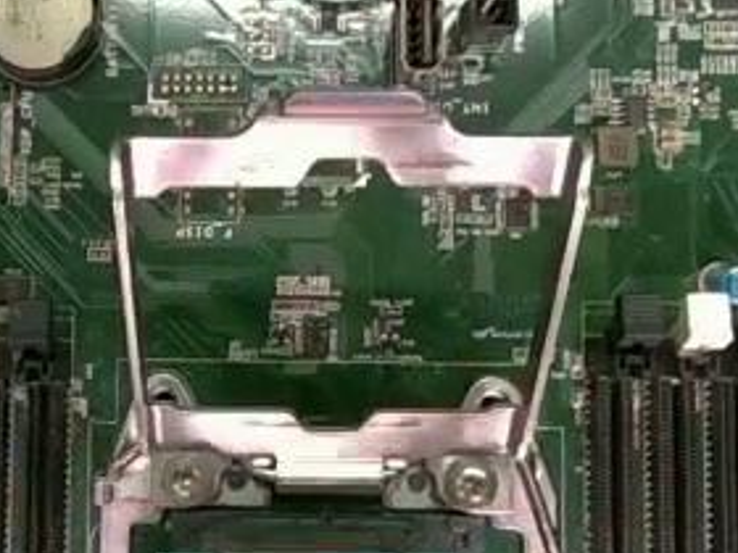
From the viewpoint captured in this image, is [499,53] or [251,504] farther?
[499,53]

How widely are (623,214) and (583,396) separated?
32mm

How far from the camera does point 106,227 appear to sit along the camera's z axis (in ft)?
0.579

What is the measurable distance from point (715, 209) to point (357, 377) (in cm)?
6.8

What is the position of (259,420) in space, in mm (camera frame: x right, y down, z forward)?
(-18, 24, 171)

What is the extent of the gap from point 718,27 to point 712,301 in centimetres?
5.3

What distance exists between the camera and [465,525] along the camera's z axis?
6.70 inches

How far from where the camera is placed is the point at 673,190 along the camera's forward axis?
7.35 inches

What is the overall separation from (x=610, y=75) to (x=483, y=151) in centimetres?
6.3

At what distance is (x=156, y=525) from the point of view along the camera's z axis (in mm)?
167

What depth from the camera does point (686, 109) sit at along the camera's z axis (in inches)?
7.40

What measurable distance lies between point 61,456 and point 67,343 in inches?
0.75

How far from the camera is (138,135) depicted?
0.585ft

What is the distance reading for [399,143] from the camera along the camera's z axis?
5.20 inches

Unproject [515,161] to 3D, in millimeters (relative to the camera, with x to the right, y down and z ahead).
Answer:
(18, -15, 136)

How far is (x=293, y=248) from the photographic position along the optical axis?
180 mm

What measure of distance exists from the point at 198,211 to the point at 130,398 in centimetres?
3.4

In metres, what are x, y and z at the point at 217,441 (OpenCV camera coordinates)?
(-0.025, 0.027, 0.170)

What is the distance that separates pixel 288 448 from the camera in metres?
0.170
